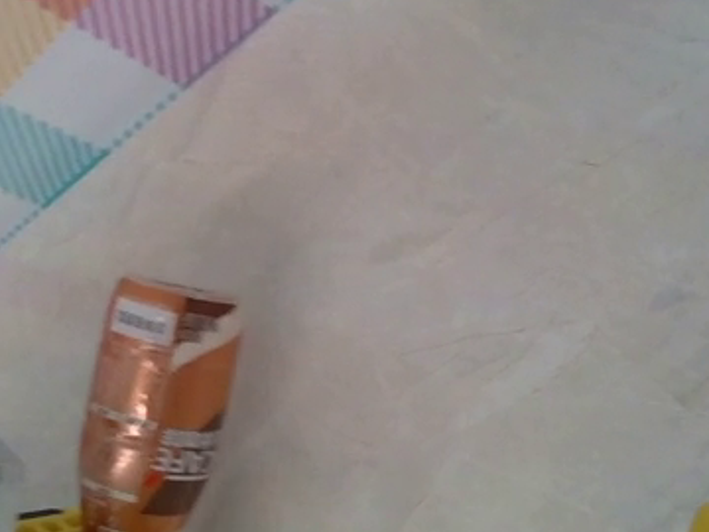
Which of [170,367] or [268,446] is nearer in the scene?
[170,367]

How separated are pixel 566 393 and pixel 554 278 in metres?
0.043

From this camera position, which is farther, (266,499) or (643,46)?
(266,499)

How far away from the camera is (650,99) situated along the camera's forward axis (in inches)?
11.57

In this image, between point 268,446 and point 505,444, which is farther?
point 268,446

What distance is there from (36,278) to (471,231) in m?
0.362

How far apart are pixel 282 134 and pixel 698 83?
21.0cm

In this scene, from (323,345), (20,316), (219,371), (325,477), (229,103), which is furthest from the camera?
(20,316)

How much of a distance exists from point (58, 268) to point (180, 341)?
27.6 cm

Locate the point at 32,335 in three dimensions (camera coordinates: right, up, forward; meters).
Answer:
(-0.229, -0.050, 0.532)

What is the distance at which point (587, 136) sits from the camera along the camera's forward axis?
30.6 centimetres

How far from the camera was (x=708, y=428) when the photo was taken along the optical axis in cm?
25.2

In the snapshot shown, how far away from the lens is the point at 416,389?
322 mm

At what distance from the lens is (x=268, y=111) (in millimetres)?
434

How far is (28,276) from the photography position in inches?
22.12

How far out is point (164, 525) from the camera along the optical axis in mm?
314

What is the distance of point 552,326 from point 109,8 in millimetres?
323

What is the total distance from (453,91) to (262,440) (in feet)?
0.606

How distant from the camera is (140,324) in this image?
30.2 centimetres

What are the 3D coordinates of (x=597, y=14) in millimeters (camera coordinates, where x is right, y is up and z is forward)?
(97, 101, 318)

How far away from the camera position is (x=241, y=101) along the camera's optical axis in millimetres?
453

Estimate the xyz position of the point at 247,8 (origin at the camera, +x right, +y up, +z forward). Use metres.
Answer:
(-0.066, 0.159, 0.471)

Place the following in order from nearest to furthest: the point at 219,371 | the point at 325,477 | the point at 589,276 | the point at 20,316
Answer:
the point at 589,276
the point at 219,371
the point at 325,477
the point at 20,316
